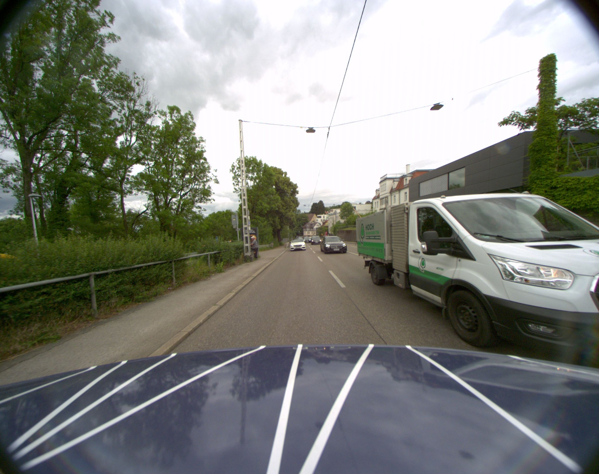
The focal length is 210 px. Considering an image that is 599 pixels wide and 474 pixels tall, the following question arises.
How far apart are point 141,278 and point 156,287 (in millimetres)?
687

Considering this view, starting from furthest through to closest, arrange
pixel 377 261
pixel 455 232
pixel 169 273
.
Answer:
pixel 169 273, pixel 377 261, pixel 455 232

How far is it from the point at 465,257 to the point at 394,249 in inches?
42.7

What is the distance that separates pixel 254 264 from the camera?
12.8 m

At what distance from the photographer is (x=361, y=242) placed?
7.05 metres

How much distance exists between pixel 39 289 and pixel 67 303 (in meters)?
0.47

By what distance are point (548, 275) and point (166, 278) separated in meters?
8.06

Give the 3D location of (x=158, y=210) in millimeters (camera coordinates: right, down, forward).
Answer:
(-16749, -3349, 24732)

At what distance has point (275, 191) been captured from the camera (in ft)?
105

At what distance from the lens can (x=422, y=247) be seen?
12.5ft

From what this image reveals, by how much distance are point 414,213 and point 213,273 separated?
8.14 m

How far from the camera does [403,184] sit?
43.7 meters

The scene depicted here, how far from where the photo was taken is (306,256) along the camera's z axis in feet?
58.3

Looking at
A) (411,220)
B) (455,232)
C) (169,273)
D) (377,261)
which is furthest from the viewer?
(169,273)

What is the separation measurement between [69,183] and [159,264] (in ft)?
56.6

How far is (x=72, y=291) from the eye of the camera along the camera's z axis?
378 cm

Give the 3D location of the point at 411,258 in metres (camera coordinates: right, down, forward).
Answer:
(2.11, 0.36, 3.99)

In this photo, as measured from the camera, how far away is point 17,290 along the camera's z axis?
312cm

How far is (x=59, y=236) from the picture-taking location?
58.5ft

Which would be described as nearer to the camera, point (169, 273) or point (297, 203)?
point (169, 273)

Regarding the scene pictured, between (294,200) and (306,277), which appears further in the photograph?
(294,200)

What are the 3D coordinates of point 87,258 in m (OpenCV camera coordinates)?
(-4.29, 0.39, 4.23)

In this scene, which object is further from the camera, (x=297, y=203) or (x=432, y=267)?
(x=297, y=203)
